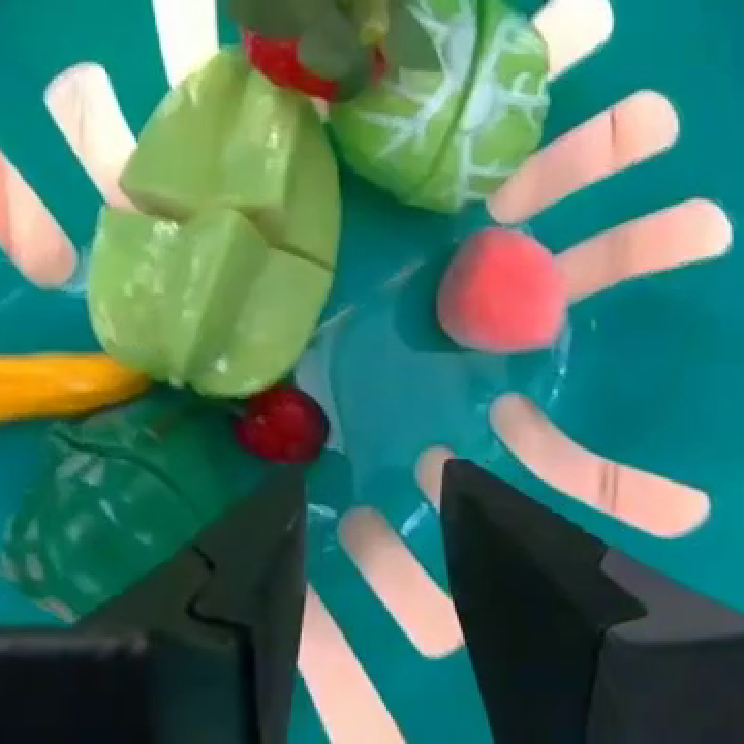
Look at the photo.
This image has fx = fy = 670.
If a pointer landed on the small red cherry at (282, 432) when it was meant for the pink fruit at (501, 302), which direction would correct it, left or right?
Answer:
right
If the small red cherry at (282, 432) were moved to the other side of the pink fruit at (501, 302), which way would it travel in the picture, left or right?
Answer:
right
